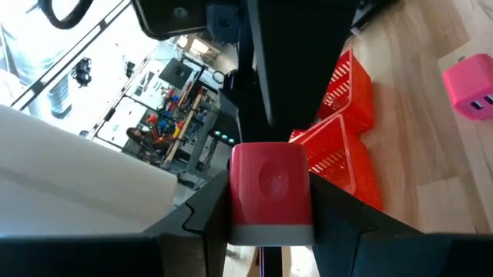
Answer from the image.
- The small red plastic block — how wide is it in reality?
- 2.8 cm.
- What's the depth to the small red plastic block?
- 8.6 cm.
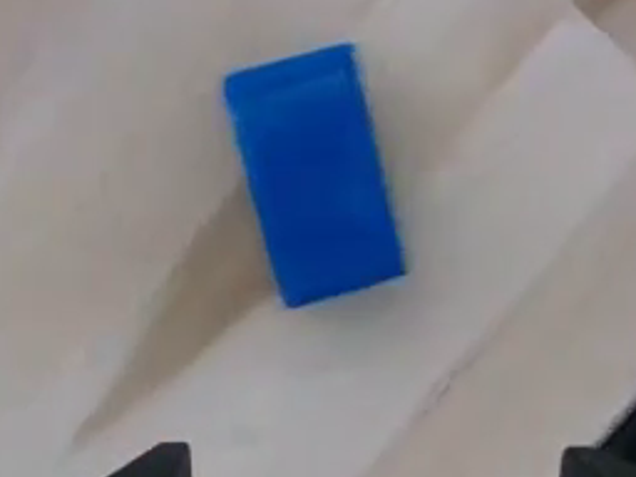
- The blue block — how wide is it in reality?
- 3.5 cm.
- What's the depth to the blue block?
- 20.8 cm.
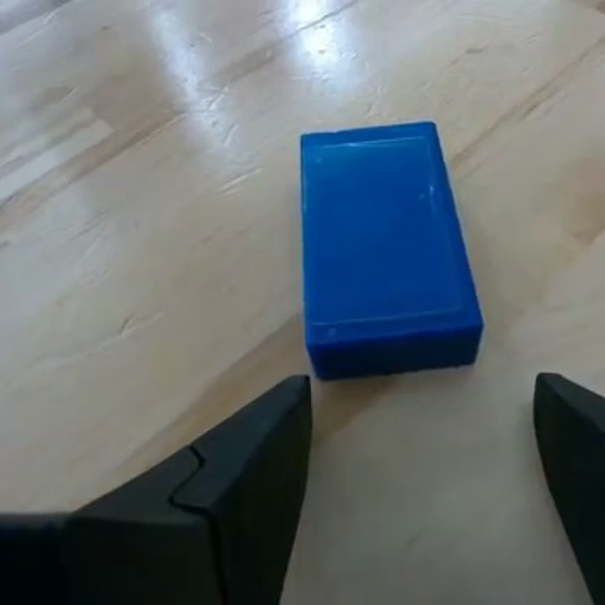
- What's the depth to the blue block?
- 11.4 cm.
